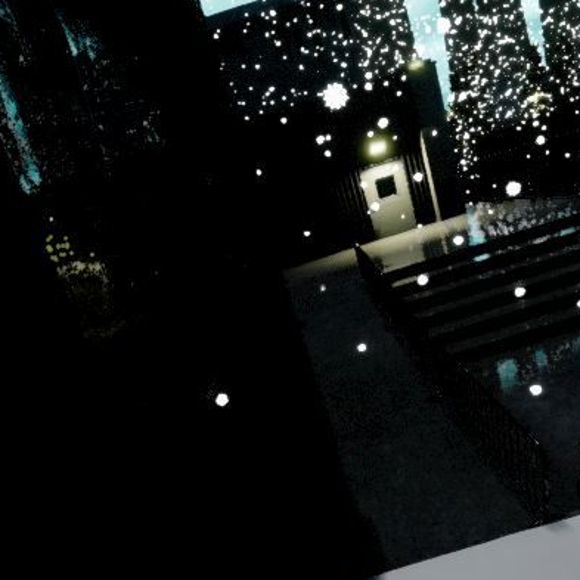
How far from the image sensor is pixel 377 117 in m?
16.4

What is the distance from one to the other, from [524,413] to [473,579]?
2.91m

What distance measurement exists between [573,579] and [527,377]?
3915 millimetres

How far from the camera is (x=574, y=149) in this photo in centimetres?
2117

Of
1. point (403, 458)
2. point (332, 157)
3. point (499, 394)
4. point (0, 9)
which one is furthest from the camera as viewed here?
point (332, 157)

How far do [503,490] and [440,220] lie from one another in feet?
43.5

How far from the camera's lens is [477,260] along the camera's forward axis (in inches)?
397

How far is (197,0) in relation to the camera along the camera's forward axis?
12242mm

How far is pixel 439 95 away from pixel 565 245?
27.1ft

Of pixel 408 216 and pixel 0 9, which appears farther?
pixel 408 216

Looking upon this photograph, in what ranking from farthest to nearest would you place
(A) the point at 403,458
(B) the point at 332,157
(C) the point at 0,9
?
(B) the point at 332,157
(A) the point at 403,458
(C) the point at 0,9

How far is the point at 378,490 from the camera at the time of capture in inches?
199

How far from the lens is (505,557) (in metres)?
3.87

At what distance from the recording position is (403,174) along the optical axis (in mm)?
16707

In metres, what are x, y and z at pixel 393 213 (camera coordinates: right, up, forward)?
(3.68, 2.64, 16.87)

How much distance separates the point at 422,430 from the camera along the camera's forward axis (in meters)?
5.73

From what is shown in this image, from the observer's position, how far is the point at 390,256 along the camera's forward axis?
12.5m

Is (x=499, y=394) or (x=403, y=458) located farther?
(x=499, y=394)

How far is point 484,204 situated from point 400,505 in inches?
604

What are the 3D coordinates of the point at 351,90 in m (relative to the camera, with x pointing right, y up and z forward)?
(2.09, 6.53, 16.19)

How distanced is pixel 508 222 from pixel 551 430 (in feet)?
25.5

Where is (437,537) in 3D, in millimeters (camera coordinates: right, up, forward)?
(1431, -2391, 4361)
